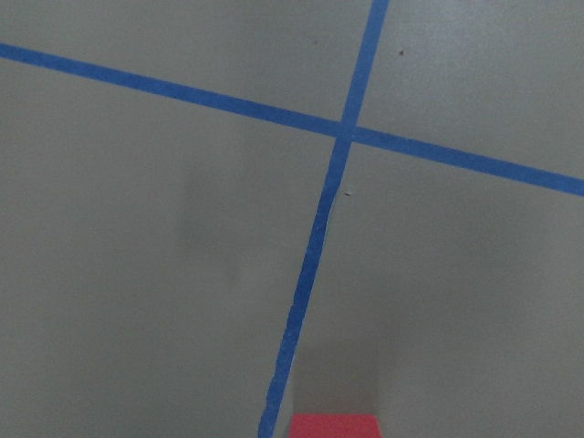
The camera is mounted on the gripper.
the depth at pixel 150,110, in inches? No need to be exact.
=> 10 in
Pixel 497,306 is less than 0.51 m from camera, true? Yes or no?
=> Yes
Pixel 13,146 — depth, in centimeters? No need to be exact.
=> 27 cm
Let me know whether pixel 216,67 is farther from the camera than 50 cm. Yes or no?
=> No
